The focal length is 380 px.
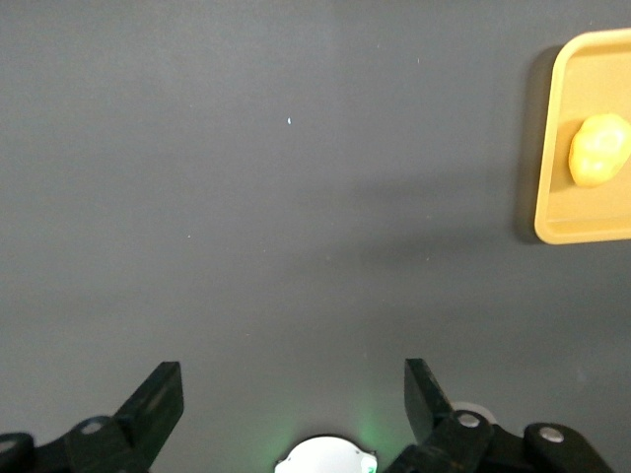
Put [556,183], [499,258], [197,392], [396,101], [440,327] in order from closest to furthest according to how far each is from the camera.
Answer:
[396,101] → [556,183] → [499,258] → [440,327] → [197,392]

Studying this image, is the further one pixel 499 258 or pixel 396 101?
pixel 499 258

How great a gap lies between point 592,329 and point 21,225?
0.89 metres

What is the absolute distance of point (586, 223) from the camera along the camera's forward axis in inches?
21.22

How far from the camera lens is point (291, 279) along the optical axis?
57.8 cm

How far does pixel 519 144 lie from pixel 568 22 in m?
0.15

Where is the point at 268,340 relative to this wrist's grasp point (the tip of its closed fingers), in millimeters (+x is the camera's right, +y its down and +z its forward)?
(-70, 99, 452)

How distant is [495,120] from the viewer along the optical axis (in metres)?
0.50

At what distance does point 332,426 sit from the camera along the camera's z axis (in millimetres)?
678

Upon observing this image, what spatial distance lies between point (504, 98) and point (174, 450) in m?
0.79

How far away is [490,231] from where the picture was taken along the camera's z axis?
55.3 centimetres

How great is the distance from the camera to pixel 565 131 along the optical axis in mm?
501

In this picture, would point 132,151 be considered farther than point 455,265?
No

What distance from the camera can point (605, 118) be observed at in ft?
1.53

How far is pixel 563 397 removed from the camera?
2.161 ft

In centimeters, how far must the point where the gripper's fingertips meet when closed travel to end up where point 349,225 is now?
39.8

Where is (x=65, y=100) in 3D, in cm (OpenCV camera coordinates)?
(-32.7, -18.2, 48.9)

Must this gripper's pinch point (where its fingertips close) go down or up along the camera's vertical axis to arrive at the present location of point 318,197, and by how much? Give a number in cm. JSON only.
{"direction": "up", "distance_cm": 12.3}

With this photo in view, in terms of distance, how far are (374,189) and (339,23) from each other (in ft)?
0.70

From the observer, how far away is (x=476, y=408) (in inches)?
26.13

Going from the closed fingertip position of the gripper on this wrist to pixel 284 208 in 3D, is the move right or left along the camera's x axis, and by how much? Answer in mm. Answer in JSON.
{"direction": "left", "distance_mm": 38}

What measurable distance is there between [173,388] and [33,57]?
20.77 inches

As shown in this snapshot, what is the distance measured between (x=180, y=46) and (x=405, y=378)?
481 mm

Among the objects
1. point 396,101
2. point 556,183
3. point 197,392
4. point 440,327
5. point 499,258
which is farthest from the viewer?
point 197,392

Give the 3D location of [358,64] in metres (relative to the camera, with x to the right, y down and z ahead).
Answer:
(0.050, -0.221, 0.477)

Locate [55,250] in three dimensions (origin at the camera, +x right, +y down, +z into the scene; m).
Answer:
(-0.389, 0.015, 0.560)

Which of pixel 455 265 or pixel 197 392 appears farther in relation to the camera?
pixel 197 392
